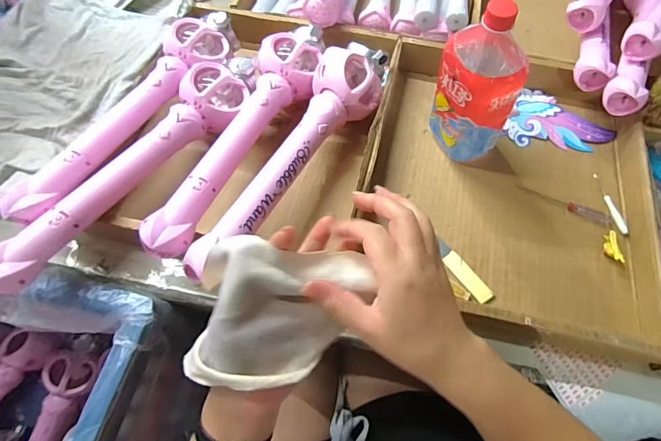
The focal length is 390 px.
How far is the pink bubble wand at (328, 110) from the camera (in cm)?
47.2
